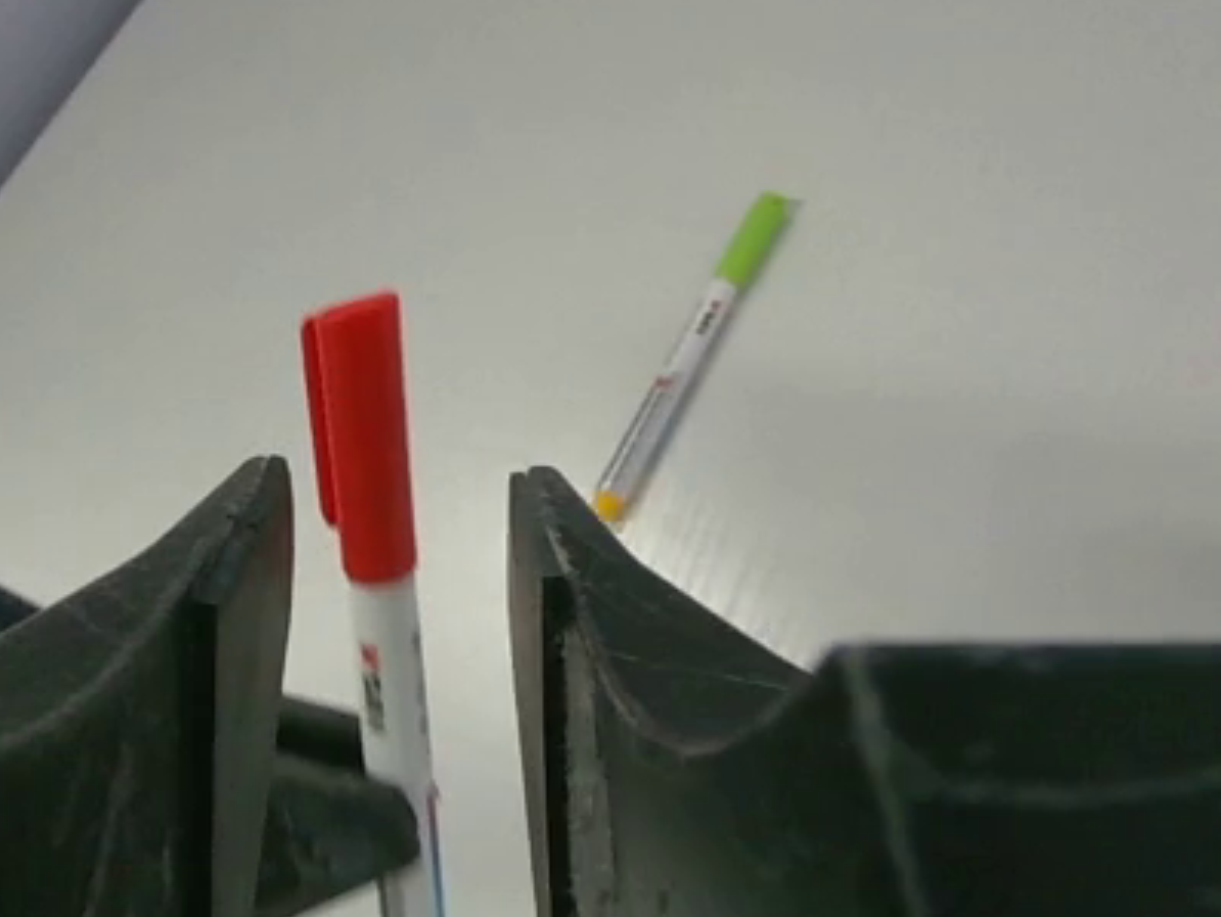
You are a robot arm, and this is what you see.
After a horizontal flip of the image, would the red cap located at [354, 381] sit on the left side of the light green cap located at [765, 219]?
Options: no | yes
no
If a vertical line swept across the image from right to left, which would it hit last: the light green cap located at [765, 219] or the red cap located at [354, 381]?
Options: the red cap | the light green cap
the red cap
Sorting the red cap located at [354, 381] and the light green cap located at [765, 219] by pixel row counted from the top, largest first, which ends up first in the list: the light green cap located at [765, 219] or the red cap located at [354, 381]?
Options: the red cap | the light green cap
the red cap
